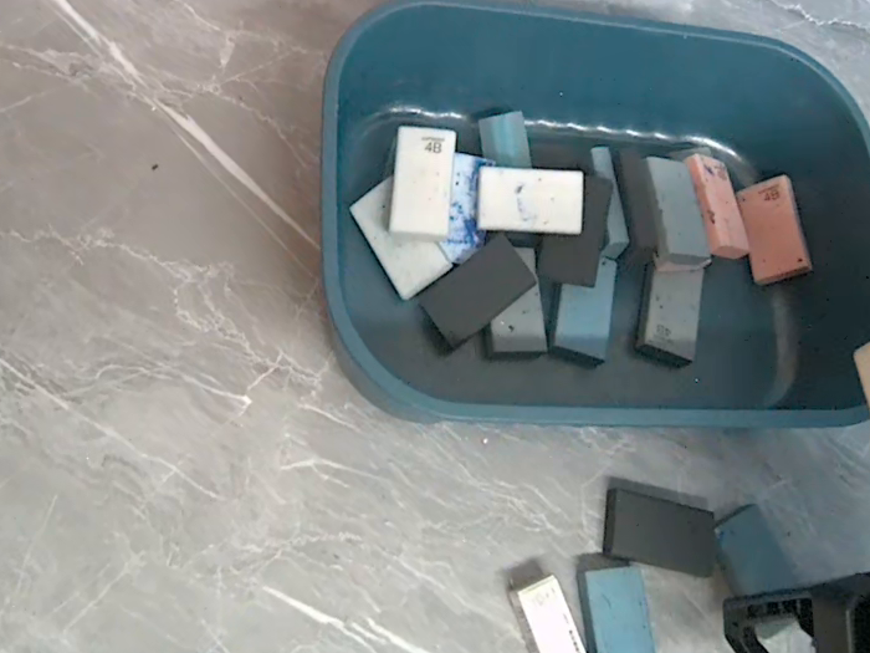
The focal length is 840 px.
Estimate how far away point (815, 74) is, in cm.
37.6
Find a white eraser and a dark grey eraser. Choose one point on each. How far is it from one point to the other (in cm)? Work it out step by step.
White eraser: at (528, 200), depth ≈ 35.3 cm
Dark grey eraser: at (471, 294), depth ≈ 34.9 cm
Offset in the image plane ≈ 4.4 cm
Depth offset = 35.3 − 34.9 = 0.4 cm
Distance = √(offset in the image plane² + depth offset²) = √(4.4² + 0.4²) = 4.4 cm
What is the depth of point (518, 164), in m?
0.38
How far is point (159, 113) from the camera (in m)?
0.37
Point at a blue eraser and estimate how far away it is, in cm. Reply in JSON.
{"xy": [612, 585], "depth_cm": 33.0}
